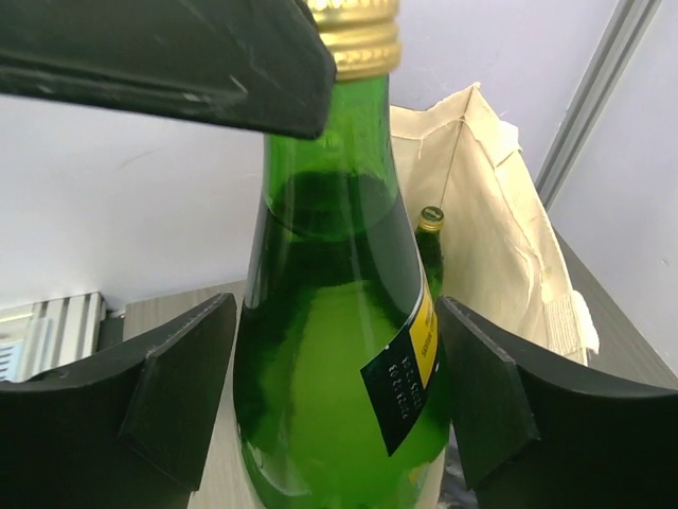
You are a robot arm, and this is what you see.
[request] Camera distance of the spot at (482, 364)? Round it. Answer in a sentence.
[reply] Relative to the camera, the spot at (482, 364) sits at a depth of 10 centimeters.
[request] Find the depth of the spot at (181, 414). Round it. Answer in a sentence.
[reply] The spot at (181, 414) appears at a camera distance of 10 centimeters.
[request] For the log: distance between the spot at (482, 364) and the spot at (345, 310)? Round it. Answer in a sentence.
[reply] The spot at (482, 364) and the spot at (345, 310) are 4 centimeters apart.
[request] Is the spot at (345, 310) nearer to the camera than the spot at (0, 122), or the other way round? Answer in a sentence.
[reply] Of the spot at (0, 122) and the spot at (345, 310), the one in front from the camera's view is the spot at (345, 310).
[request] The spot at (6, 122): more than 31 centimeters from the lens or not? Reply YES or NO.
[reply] YES.
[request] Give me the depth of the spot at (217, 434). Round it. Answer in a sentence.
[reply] Along the camera's viewing axis, the spot at (217, 434) is 49 centimeters out.
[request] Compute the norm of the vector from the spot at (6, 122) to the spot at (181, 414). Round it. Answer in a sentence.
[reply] The Euclidean distance from the spot at (6, 122) to the spot at (181, 414) measures 45 centimeters.
